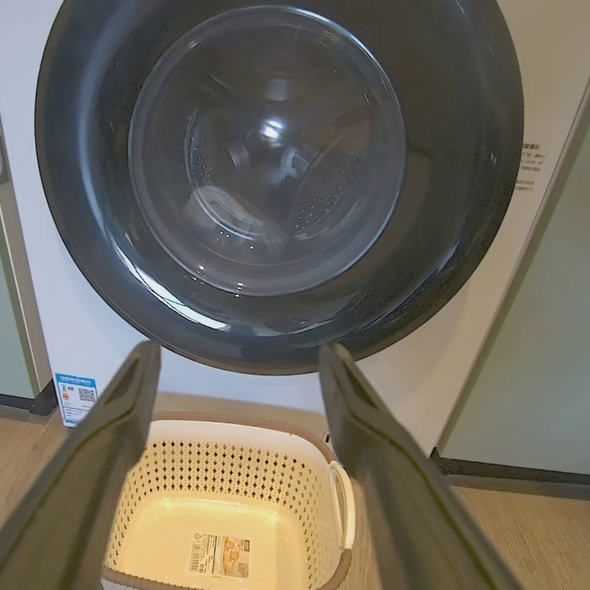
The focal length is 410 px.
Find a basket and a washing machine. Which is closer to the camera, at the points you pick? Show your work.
Basket: at (233, 528), depth ≈ 58.7 cm
Washing machine: at (285, 157), depth ≈ 44.6 cm
Depths: 44.6 < 58.7
Closer: washing machine
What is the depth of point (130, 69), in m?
0.411
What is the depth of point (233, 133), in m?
0.447
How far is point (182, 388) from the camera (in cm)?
62.1
